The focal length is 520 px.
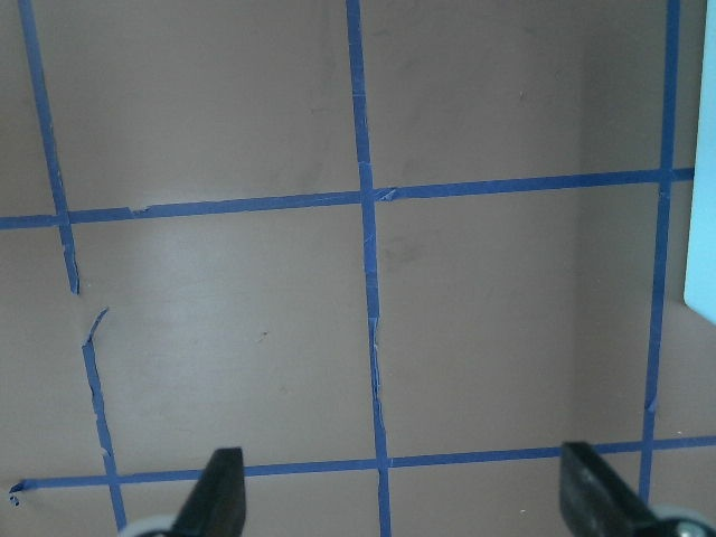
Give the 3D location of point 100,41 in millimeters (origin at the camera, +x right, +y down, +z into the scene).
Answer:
(-194, -170, 387)

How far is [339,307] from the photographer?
436mm

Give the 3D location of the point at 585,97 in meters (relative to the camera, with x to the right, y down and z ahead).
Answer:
(0.172, -0.130, 0.396)

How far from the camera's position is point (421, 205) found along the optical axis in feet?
1.36

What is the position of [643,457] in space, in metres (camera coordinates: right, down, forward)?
(0.257, 0.171, 0.469)

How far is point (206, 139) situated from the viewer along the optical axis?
404 mm

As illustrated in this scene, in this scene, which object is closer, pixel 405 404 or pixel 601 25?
pixel 601 25

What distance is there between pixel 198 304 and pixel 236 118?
6.14 inches

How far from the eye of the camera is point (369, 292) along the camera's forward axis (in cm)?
43.3

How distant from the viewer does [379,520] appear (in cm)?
48.7

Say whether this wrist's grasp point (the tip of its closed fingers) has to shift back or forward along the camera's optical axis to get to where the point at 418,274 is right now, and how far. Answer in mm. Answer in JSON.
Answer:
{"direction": "forward", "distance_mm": 269}

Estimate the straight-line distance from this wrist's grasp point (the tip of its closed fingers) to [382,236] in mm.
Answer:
275

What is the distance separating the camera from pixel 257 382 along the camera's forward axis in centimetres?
45.3

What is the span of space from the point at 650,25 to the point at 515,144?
12.9 cm

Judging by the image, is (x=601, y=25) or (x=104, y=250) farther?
(x=104, y=250)

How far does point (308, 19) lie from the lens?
0.38 metres

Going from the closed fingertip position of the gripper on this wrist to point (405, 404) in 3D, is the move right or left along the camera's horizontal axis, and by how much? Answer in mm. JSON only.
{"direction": "right", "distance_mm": 28}

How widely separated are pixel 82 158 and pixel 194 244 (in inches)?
4.25

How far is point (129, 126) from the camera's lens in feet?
1.32

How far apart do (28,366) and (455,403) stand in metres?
0.37

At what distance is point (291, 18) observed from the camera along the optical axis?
0.38 metres

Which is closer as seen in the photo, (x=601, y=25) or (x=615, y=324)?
(x=601, y=25)

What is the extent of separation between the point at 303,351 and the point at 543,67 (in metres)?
0.29

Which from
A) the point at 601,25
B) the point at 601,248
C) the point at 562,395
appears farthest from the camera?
the point at 562,395

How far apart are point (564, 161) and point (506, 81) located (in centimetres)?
7.8

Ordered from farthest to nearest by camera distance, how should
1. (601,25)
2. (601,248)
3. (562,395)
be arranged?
(562,395) > (601,248) > (601,25)

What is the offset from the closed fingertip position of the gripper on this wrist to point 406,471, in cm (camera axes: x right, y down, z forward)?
(3.0, 12.7, 31.4)
